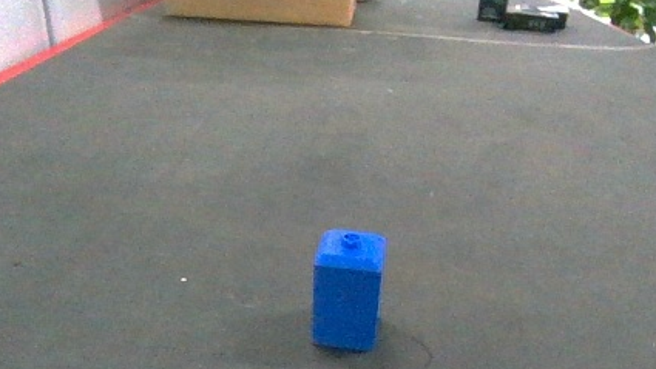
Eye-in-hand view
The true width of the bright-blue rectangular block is 44mm.
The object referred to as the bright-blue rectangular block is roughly 85mm long.
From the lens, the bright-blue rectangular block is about 413mm away.
